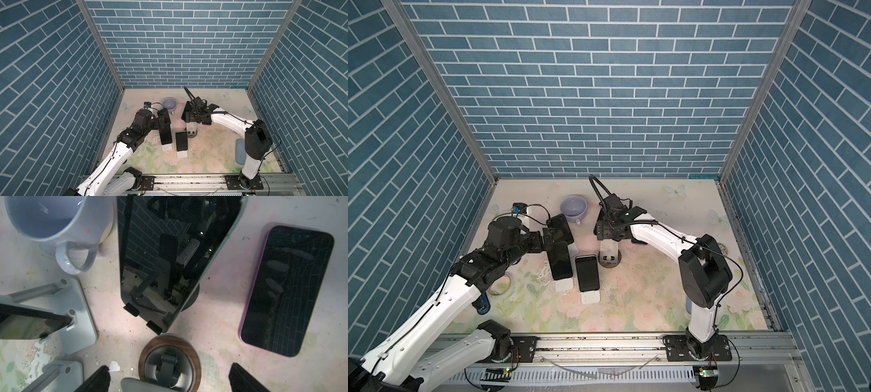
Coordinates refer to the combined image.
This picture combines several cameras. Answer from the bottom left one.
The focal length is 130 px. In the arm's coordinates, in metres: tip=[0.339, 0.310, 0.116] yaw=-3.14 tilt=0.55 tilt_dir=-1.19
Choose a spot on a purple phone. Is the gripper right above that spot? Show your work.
Purple phone: pixel (287, 290)
Spot straight below the gripper: (180, 335)
Gap right in the image ≈ 0.134 m
Gap up in the image ≈ 0.060 m
Image right, in the arm's axes = (cos(yaw), sin(yaw)) = (cos(-3.14), sin(-3.14)) = (-1.000, -0.002)
Image up, in the arm's axes = (-sin(yaw), cos(yaw)) = (0.002, -1.000)
Move = gap right × image right + gap up × image up = 0.134 × (-1.000, -0.002) + 0.060 × (0.002, -1.000) = (-0.134, -0.060) m
New position = tip + move = (0.339, 0.310) + (-0.134, -0.060) = (0.205, 0.250) m
Length of the move = √((-0.134)² + (-0.060)²) = 0.147 m
Lined up (within 0.02 m)? 0.147 ≥ 0.02, so no
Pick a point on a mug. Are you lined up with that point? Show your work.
Mug: pixel (98, 220)
Spot straight below the gripper: (180, 335)
Gap right in the image ≈ -0.094 m
Gap up in the image ≈ 0.140 m
Image right, in the arm's axes = (cos(yaw), sin(yaw)) = (cos(-3.14), sin(-3.14)) = (-1.000, -0.002)
Image up, in the arm's axes = (-sin(yaw), cos(yaw)) = (0.002, -1.000)
Move = gap right × image right + gap up × image up = -0.094 × (-1.000, -0.002) + 0.140 × (0.002, -1.000) = (0.094, -0.140) m
New position = tip + move = (0.339, 0.310) + (0.094, -0.140) = (0.433, 0.170) m
Length of the move = √(0.094² + (-0.140)²) = 0.169 m
Lined up (within 0.02 m)? 0.169 ≥ 0.02, so no
